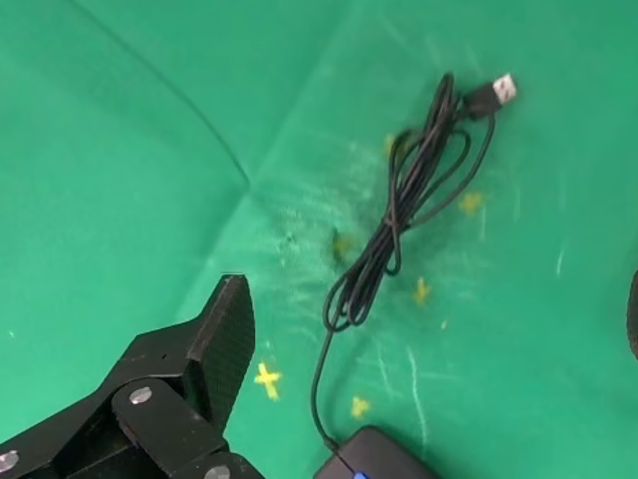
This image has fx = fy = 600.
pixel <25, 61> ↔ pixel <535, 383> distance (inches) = 12.4
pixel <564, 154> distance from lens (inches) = 12.9
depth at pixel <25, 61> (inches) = 11.0
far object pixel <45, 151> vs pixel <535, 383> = pixel <535, 383>
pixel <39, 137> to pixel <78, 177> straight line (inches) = 0.9
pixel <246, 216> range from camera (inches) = 12.1
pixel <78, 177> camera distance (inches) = 11.5
